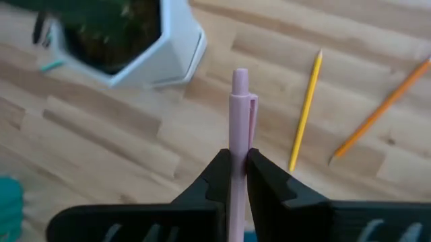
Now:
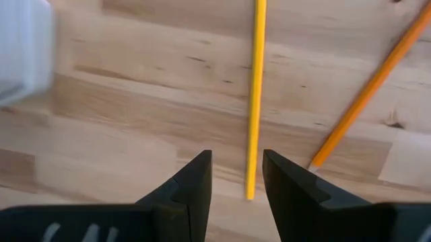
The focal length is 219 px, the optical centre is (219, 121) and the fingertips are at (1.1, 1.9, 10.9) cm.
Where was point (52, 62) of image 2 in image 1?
[197, 69]
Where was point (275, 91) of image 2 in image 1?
[318, 107]
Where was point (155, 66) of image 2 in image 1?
[254, 81]
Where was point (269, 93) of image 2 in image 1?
[314, 108]
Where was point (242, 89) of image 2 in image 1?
[299, 101]
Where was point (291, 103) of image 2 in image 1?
[327, 115]
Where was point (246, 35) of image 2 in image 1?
[306, 73]
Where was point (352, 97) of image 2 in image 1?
[363, 119]
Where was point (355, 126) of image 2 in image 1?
[363, 138]
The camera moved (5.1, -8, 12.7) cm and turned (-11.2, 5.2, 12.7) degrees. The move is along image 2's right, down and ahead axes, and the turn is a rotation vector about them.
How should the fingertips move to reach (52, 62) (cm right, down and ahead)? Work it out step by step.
Same point in image 1: (197, 69)
Lens distortion: small
Without the rotation = (197, 69) rotated by (11.2, -5.2, -12.7) degrees = (158, 29)
Parallax in x = 158 − 52 = 106 px
Pixels from centre = 158 − 219 = -61 px
Depth = (focal length × move right − pixels from centre × move ahead) / parallax = (219 × 5.1 − (-61) × 12.7) / 106 = (1116.9 − (-774.7)) / 106 = 1891.6 / 106 = 17.8 cm
Right of the camera ≈ -13.7 cm
Down from the camera ≈ -4.9 cm
From the fingertips = (right, down, depth) − fingertips = (-13.7, -4.9, 17.8) − (1.1, 1.9, 10.9) = (-14.8, -6.8, 6.9) cm
Between the fingers? no
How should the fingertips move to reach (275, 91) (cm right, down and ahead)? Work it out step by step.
Same point in image 1: (318, 107)
Lens distortion: small
Without the rotation = (318, 107) rotated by (11.2, -5.2, -12.7) degrees = (288, 45)
Parallax in y = 45 − 91 = -46 px
Pixels from centre = 45 − 121 = -76 px
Depth = (focal length × move down − pixels from centre × move ahead) / parallax = (219 × (-8) − (-76) × 12.7) / (-46) = (-1752 − (-965.2)) / (-46) = -786.8 / (-46) = 17.1 cm
Right of the camera = (x − centre x) × depth / focal length = (275 − 219) × 17.1 / 219 = 4.4 cm
Down from the camera = (y − centre y) × depth / focal length = (91 − 121) × 17.1 / 219 = -2.3 cm
From the fingertips = (right, down, depth) − fingertips = (4.4, -2.3, 17.1) − (1.1, 1.9, 10.9) = (3.3, -4.2, 6.2) cm
Between the fingers? no
